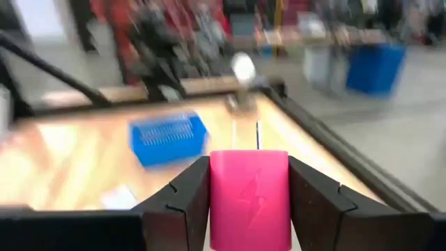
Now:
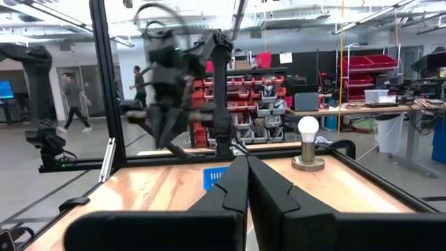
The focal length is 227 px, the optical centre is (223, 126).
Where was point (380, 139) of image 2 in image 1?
[307, 69]
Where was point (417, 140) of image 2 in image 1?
[335, 66]
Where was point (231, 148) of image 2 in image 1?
[161, 92]
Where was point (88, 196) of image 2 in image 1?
out of view
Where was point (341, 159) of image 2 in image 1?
[273, 99]
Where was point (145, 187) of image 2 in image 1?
[61, 148]
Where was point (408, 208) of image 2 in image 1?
[322, 149]
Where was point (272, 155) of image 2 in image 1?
[207, 98]
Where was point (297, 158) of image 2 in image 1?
[231, 102]
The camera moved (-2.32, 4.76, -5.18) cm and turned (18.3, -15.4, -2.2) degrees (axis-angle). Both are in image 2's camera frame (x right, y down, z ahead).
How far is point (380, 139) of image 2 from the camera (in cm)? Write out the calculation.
Same point in image 1: (307, 69)
Lens distortion: small
Corrected for the turn = (307, 69) rotated by (-18.3, 15.4, 2.2) degrees = (384, 145)
Shift in y = 145 − 139 = 6 px, too small to triangulate
Depth ≈ 299.9 cm
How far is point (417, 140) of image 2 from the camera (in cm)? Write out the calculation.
Same point in image 1: (335, 66)
Lens distortion: small
Corrected for the turn = (335, 66) rotated by (-18.3, 15.4, 2.2) degrees = (421, 142)
Shift in x = 421 − 417 = 4 px, too small to triangulate
Depth ≈ 253.6 cm
